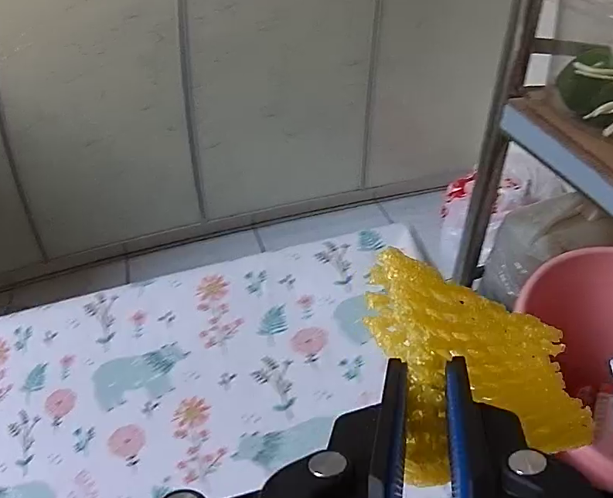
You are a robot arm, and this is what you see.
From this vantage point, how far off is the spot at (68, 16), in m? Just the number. 0.721
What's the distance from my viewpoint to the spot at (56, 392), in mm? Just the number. 272
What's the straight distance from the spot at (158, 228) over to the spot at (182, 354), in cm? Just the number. 82.3
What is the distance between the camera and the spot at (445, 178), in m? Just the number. 1.252
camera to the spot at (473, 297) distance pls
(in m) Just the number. 0.145
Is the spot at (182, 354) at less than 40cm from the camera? Yes.
